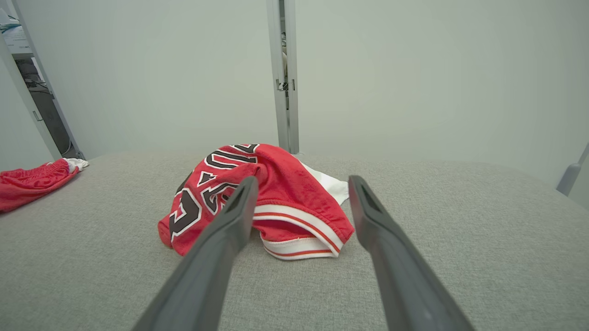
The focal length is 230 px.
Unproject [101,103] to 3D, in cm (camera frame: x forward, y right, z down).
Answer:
(92.4, -81.1, -25.9)

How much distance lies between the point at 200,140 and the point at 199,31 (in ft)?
1.29

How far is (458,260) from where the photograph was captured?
0.25 meters

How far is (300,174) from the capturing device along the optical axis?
0.26 m

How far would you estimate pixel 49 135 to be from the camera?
801mm

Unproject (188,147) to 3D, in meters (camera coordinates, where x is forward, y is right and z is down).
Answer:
(0.940, -0.440, -0.074)

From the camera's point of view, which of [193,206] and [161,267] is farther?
[161,267]

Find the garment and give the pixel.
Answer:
(271, 202)

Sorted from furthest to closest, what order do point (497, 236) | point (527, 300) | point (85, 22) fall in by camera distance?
point (85, 22) → point (497, 236) → point (527, 300)

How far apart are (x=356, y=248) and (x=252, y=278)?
12.2 cm

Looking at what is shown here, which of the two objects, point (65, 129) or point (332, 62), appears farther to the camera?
point (65, 129)

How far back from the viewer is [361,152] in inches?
32.29

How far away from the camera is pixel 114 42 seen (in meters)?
0.80

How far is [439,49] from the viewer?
645 millimetres

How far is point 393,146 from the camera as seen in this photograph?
2.602 ft

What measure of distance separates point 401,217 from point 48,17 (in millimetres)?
1353

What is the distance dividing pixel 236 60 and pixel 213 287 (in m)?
0.81

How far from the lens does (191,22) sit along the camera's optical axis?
2.392ft
